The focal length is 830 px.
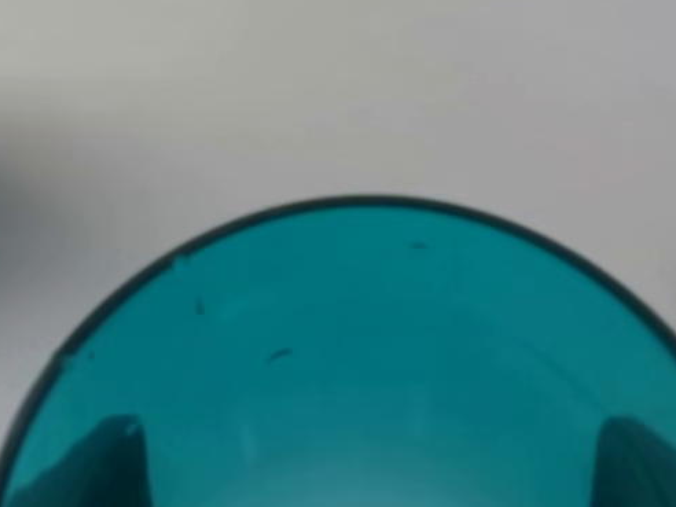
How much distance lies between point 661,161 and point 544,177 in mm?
35

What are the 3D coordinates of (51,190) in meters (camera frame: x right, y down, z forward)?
(-0.081, -0.018, 0.239)

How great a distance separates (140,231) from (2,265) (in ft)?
0.12

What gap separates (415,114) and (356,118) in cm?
1.8

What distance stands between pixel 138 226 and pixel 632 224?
0.14 meters

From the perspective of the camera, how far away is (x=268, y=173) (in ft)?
0.79

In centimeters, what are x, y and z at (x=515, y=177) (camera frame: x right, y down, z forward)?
(5.1, -2.2, 24.0)

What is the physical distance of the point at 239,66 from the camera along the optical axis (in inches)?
10.58

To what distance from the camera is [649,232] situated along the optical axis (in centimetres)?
22.7

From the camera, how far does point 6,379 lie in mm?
203

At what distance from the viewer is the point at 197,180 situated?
0.24 m

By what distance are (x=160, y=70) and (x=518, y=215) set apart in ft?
0.40

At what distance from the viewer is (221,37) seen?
27.7 centimetres

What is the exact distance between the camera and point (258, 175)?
9.50 inches

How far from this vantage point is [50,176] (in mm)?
242

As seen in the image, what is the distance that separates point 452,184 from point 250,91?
7.2 cm

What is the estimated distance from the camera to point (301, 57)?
27.1 cm

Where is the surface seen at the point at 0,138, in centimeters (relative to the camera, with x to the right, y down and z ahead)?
(-10.1, -3.5, 25.1)
